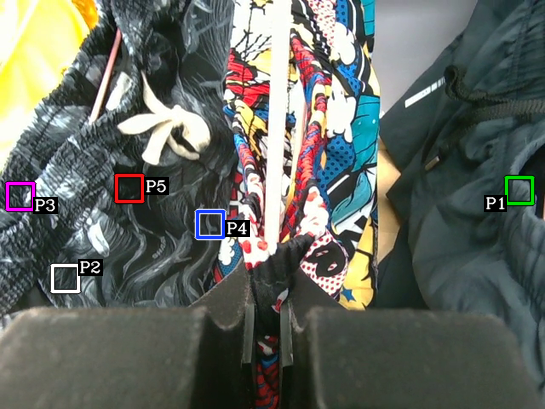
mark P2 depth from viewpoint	21.7 cm
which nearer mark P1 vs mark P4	Mark P1
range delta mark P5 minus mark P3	7.1 cm
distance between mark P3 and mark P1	27.2 cm
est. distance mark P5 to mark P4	17.2 cm
